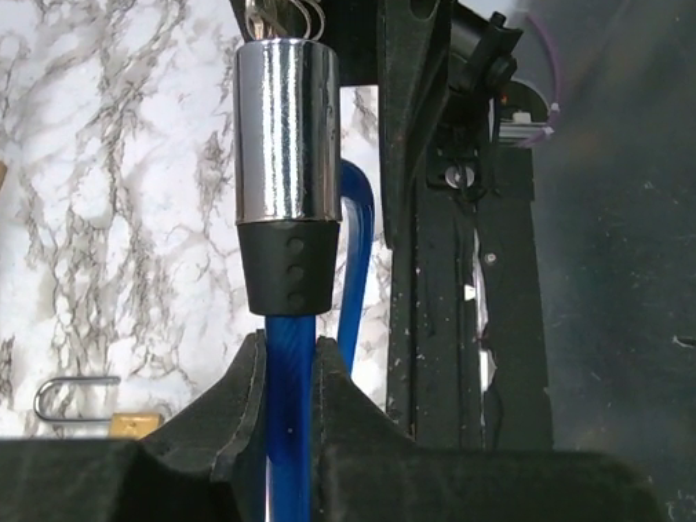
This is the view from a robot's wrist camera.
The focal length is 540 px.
Question: Now determine: point column 200, row 327 or point column 674, row 159, which is farther from the camera?
Answer: point column 674, row 159

Question: What distance is point column 631, row 265 from the camera at in cm? No need to be exact.
Answer: 56 cm

Question: camera to point column 449, row 105 distance pls
I need it in cm. No need to be exact.
Answer: 57 cm

Question: I'm checking: point column 658, row 221 further than 84 cm from the camera? Return a boolean.
Answer: false

Question: Work out how far point column 32, row 369 is from the camera's viewpoint. I need it in cm. No need to be exact.
Answer: 51 cm

Question: How far away does point column 110, row 241 sit from the point where this was shot in cm? No need to be exact.
Answer: 56 cm

